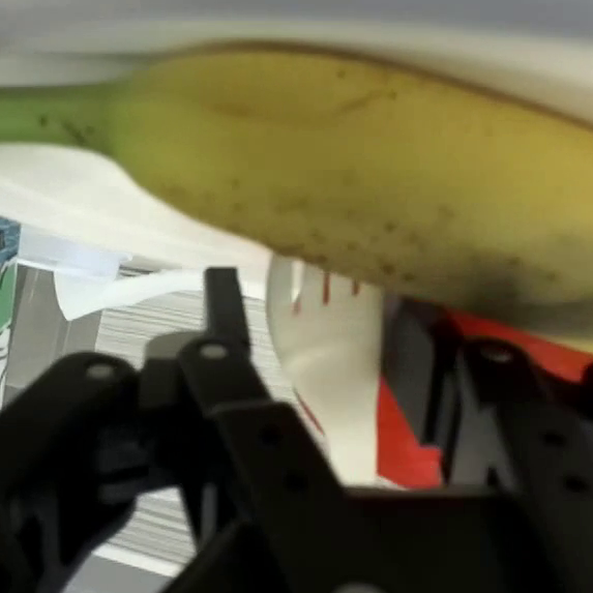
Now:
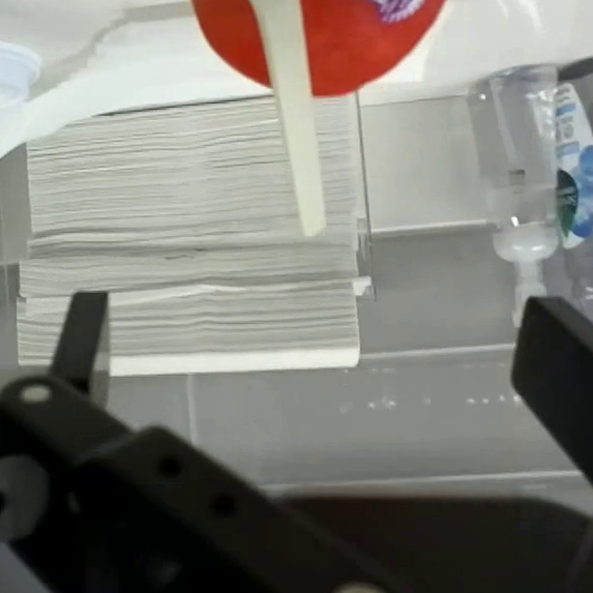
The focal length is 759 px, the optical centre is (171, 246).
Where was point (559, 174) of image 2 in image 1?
out of view
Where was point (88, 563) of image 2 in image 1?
on the gripper
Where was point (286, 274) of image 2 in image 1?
hidden
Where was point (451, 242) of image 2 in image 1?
hidden
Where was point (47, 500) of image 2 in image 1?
on the gripper
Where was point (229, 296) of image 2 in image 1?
hidden
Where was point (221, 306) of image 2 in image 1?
hidden
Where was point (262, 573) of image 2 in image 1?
on the gripper
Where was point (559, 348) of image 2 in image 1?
on the gripper
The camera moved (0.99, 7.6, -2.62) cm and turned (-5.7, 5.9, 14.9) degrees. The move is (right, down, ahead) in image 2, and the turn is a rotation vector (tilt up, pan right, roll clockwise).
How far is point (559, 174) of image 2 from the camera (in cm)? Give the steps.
In image 1: out of view, so can't triangulate
Depth: about 53.1 cm
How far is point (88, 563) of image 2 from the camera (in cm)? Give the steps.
In image 1: it moves with the camera, so can't triangulate
Depth: about 9.9 cm
